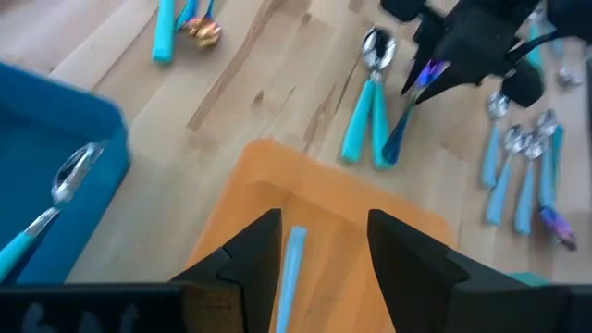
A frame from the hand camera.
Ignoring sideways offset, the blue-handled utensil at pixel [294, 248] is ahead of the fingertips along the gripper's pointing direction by 0.134 m.
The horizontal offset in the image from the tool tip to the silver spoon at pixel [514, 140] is 0.277 m right.
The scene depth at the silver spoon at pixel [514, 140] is 0.395 m.
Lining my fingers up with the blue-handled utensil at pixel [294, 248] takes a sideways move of 0.014 m left.
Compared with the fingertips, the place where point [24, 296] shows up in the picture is lower.
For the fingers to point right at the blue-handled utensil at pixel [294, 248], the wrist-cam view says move down.
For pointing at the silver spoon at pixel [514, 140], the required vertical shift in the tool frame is down.
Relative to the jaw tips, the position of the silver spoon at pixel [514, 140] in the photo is higher.
